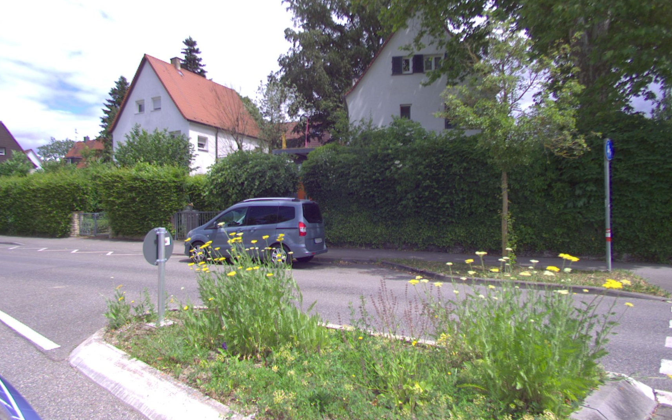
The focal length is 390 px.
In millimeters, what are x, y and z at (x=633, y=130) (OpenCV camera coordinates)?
(7220, -1880, 9832)

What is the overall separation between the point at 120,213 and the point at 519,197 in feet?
51.7

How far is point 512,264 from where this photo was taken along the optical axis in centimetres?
975

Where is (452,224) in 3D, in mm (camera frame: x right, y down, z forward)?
(3411, 394, 11727)

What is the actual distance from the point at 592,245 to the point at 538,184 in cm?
198

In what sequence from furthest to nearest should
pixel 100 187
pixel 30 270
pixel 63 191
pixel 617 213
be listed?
pixel 100 187 > pixel 63 191 > pixel 617 213 > pixel 30 270

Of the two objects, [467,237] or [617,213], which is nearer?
[617,213]

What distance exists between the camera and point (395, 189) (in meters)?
12.1

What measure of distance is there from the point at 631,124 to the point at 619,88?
1.55 m

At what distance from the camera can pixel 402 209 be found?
1191 cm

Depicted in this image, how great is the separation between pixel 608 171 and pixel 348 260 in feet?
22.4

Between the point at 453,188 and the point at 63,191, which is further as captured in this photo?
the point at 63,191

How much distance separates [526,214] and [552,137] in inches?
144

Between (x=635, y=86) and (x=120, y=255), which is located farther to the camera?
(x=120, y=255)

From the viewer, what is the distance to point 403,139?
12.2 meters

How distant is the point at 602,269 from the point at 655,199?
237cm

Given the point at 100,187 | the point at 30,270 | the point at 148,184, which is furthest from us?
the point at 100,187

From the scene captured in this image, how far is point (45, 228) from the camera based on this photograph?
19.4 m

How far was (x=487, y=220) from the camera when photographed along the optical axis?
37.2 ft

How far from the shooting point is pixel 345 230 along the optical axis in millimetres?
13037

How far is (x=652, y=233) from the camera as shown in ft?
32.5

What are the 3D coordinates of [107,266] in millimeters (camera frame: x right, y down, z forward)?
(-6014, 1438, 10055)

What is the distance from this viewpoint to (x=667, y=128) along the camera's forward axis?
1011cm
